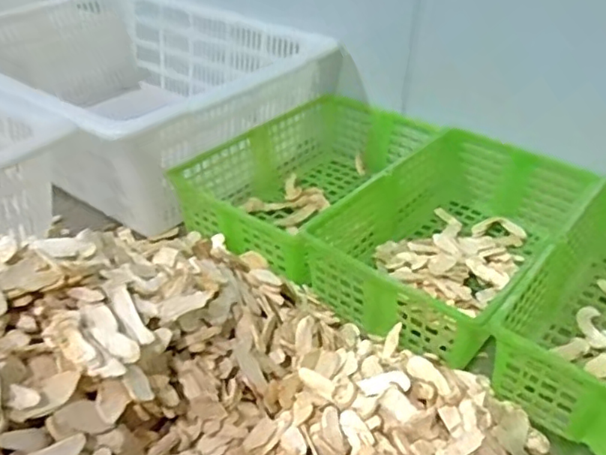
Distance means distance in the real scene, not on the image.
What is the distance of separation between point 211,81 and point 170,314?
70.7 centimetres

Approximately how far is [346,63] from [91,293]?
0.601 m

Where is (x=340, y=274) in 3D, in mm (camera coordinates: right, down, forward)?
(40, 49, 618)

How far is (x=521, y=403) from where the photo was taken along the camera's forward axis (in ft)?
1.798

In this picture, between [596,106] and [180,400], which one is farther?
[596,106]

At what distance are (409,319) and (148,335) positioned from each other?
0.852 feet

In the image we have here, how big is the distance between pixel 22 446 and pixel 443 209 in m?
0.626

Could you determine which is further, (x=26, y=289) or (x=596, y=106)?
(x=596, y=106)

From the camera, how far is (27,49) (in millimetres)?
1083

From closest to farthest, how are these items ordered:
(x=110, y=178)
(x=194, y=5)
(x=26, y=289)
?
(x=26, y=289) < (x=110, y=178) < (x=194, y=5)

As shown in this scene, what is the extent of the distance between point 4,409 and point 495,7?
794mm

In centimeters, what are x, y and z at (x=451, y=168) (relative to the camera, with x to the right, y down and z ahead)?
(21.2, -8.4, 84.5)

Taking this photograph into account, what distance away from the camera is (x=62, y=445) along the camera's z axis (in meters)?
0.376

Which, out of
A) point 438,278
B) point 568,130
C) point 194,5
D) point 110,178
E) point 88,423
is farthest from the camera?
point 194,5

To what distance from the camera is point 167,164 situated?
73.2cm

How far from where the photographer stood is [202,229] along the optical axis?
0.758 metres

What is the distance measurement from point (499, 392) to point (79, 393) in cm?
37.3

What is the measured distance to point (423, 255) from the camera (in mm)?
711

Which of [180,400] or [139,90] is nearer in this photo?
[180,400]

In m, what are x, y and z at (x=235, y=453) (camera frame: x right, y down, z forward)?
(-0.055, 0.184, 0.487)

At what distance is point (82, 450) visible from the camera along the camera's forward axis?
392mm

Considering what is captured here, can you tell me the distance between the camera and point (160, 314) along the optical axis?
47.2cm

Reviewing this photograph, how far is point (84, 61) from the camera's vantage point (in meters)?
1.148
